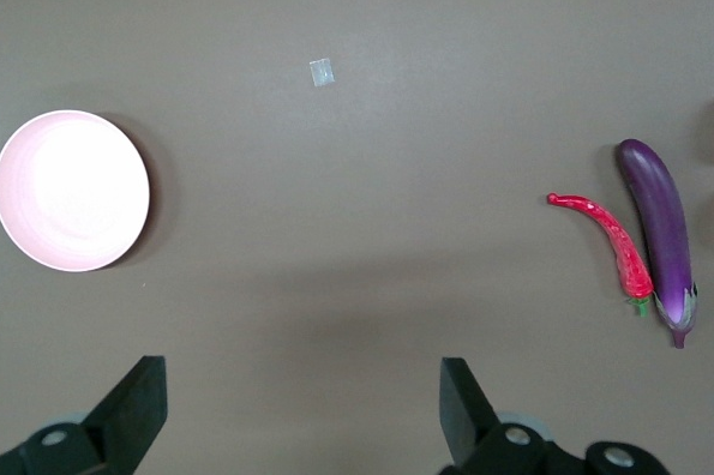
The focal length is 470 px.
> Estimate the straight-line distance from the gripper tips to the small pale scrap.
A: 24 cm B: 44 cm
B: 44 cm
